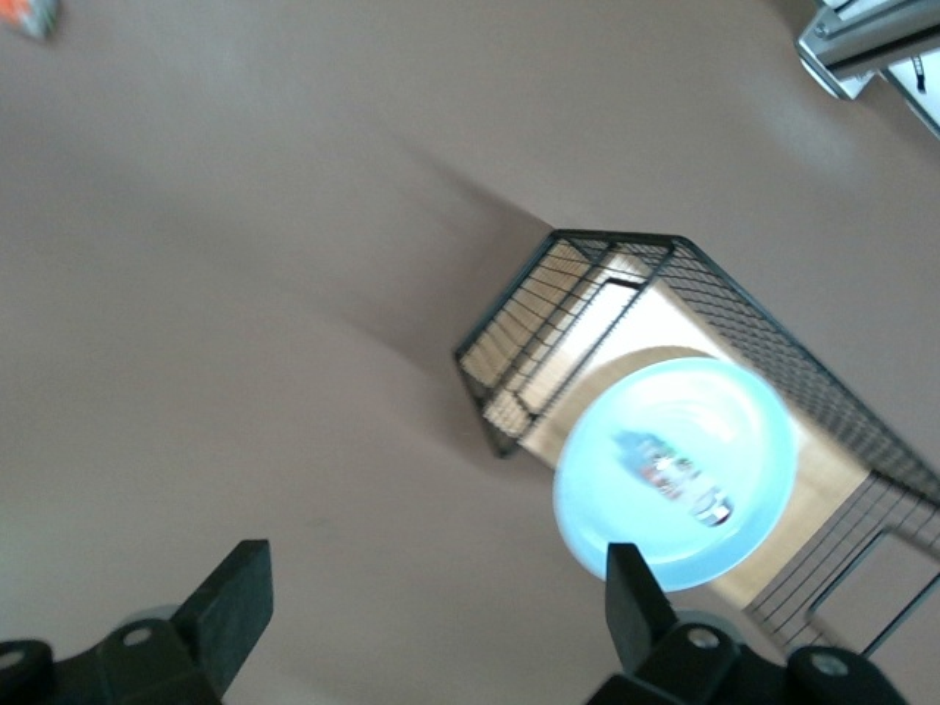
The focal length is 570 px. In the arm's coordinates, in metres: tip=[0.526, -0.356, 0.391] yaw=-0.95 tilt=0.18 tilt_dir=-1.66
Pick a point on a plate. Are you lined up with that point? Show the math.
Plate: at (735, 417)
Going straight down, the gripper lands at: (408, 342)
Error right in the picture ~ 0.240 m
Error up in the picture ~ -0.040 m
Picture right, in the arm's axes = (cos(yaw), sin(yaw)) = (cos(-0.95), sin(-0.95)) = (0.582, -0.813)
Picture up, in the arm's axes = (-sin(yaw), cos(yaw)) = (0.813, 0.582)
Move = error right * picture right + error up * picture up = 0.240 * (0.582, -0.813) + (-0.040) * (0.813, 0.582) = (0.107, -0.218) m
New position = tip + move = (0.526, -0.356) + (0.107, -0.218) = (0.633, -0.574) m
Distance to move = sqrt(0.107**2 + (-0.218)**2) = 0.243 m
Lined up (within 0.02 m)? 0.243 >= 0.02, so no
